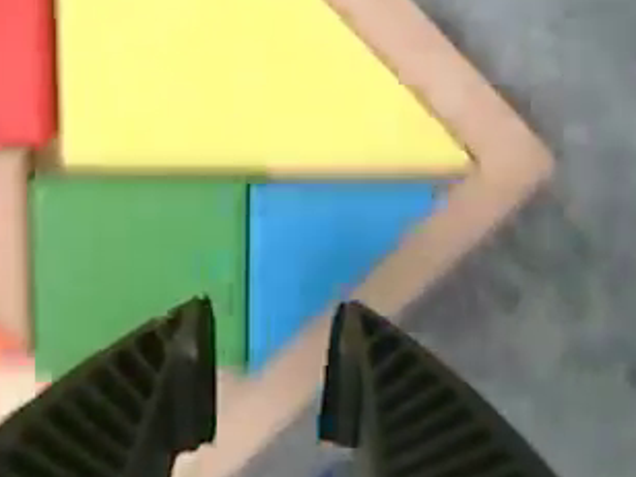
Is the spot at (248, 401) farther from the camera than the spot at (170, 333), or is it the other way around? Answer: the spot at (248, 401)
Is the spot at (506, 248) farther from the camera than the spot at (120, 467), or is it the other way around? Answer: the spot at (506, 248)
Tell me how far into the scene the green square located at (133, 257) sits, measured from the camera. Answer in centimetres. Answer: 15.2 cm
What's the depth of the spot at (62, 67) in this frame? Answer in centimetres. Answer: 14.3 cm
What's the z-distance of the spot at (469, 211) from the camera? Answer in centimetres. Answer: 16.1 cm
